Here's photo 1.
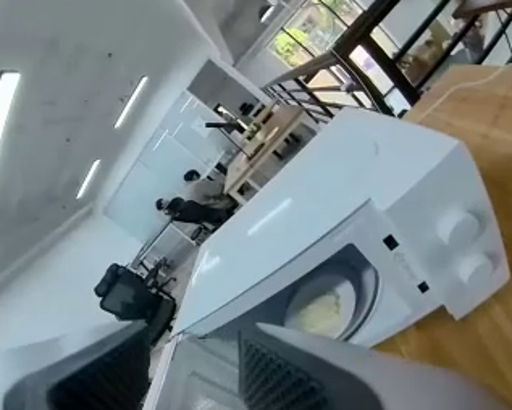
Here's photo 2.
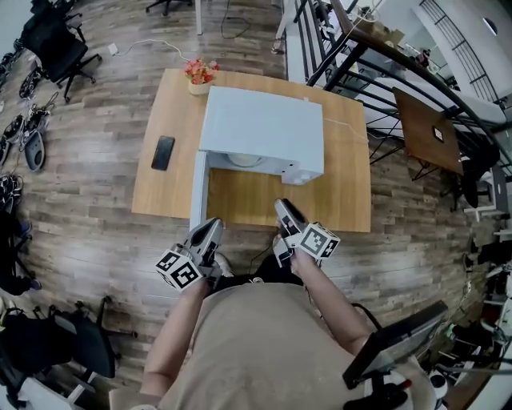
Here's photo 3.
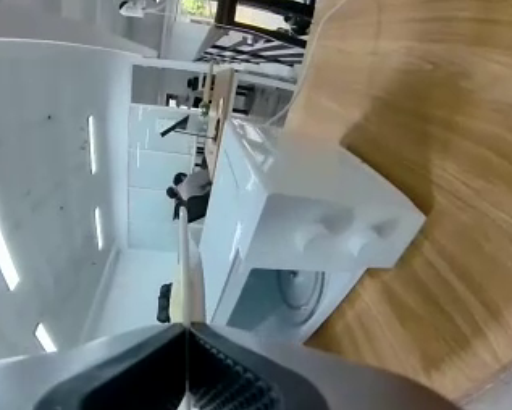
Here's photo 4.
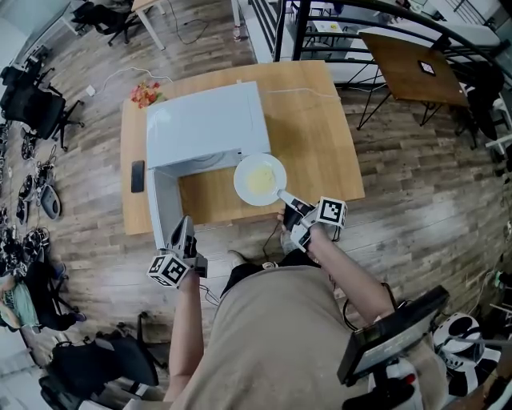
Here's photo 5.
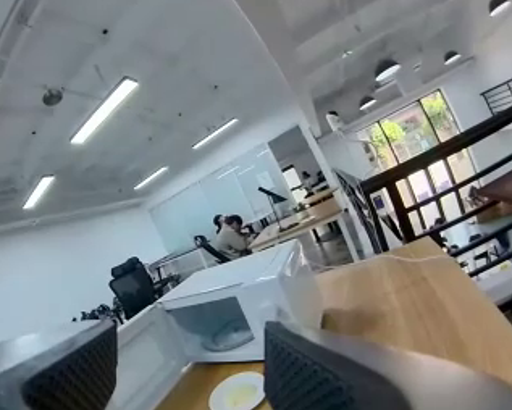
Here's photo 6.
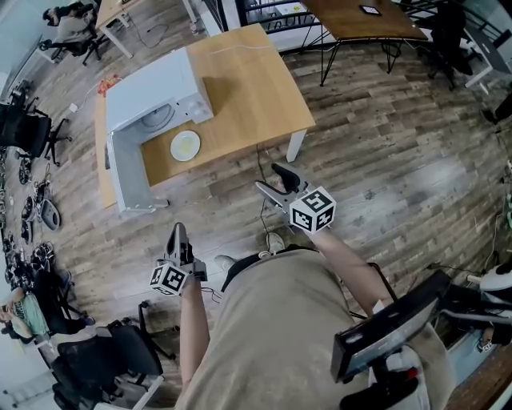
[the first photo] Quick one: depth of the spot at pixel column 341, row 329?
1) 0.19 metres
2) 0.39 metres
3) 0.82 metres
2
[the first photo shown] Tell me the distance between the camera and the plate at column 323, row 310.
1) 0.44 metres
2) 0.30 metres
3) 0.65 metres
1
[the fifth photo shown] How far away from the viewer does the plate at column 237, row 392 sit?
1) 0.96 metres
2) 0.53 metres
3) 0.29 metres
2
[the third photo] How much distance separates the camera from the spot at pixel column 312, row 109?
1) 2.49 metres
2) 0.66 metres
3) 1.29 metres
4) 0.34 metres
2
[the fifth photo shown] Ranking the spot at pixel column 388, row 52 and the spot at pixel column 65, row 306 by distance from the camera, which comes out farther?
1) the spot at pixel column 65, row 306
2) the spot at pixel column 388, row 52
2
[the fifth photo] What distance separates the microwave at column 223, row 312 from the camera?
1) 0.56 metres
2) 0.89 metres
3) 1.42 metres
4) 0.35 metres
2
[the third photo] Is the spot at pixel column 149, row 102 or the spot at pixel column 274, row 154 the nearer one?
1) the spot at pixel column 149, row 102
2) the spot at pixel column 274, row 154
2
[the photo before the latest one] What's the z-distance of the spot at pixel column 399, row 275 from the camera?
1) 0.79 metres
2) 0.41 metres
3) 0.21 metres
1
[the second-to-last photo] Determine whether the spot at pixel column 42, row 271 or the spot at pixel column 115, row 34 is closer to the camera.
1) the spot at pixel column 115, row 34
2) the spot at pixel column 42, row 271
1
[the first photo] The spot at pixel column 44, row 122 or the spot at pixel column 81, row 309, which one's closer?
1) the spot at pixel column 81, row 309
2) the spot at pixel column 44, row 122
2
